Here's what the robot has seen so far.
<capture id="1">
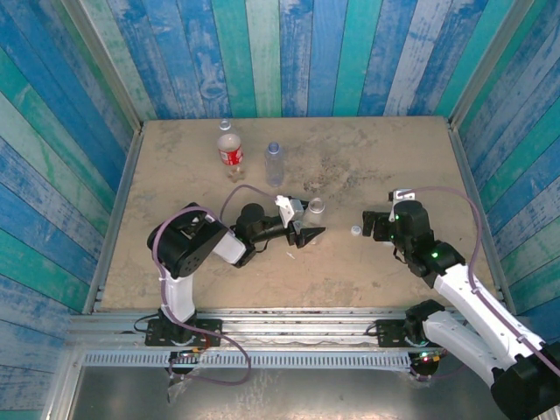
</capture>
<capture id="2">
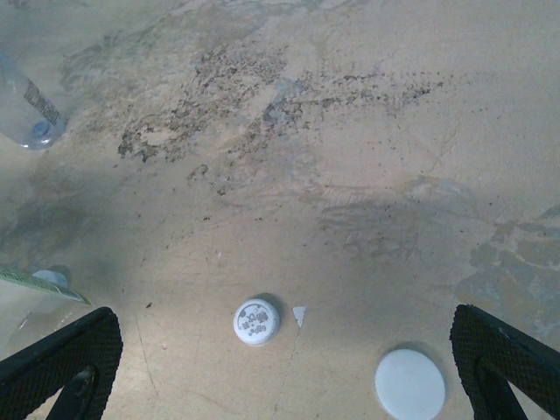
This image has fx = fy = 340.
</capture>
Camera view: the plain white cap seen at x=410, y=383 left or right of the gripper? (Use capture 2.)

I'm going with right.

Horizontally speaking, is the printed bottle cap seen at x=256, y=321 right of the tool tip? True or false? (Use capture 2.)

False

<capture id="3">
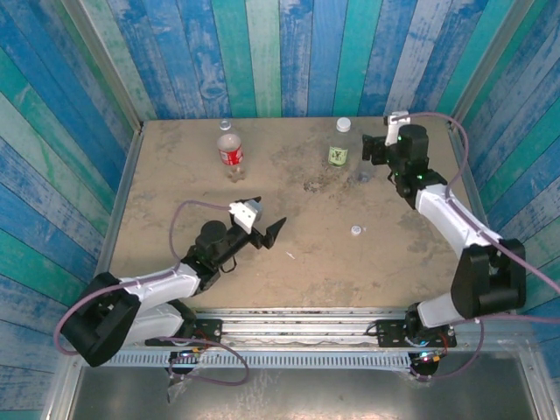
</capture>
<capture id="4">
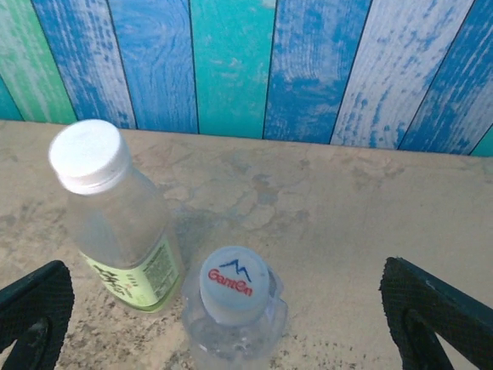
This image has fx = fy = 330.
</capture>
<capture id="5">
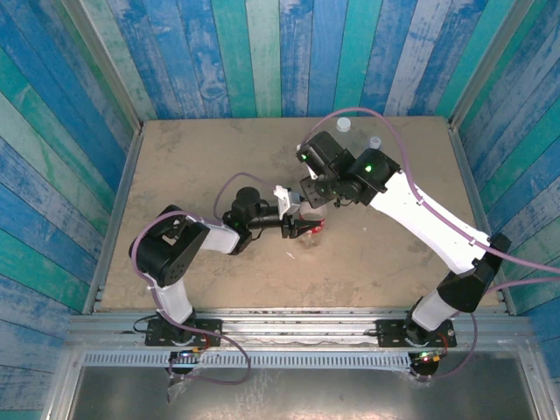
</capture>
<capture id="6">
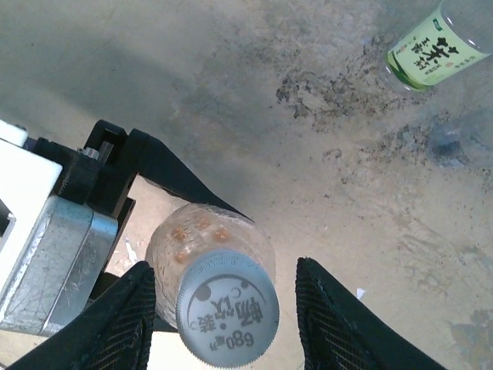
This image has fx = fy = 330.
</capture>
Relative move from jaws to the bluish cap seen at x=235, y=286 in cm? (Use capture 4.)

Looks like 0.4 cm to the right, 4.1 cm down and 3.4 cm forward.

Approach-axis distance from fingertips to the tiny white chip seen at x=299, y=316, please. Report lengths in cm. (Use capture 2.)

10.5 cm from the fingertips.

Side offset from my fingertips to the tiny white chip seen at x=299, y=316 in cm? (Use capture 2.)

About 1.0 cm to the right, I think.

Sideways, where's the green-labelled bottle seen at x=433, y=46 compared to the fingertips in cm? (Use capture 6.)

Approximately 18.2 cm to the right.

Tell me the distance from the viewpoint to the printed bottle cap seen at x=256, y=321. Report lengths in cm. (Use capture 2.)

Approximately 22.7 cm.

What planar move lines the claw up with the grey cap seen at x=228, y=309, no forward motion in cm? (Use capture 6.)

About 0.1 cm to the right and 1.0 cm down.

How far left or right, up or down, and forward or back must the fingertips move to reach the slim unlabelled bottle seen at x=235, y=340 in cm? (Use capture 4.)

Estimate: 0.5 cm to the right, 7.4 cm down and 3.1 cm forward.

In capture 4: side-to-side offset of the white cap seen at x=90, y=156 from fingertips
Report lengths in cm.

About 7.1 cm to the left.

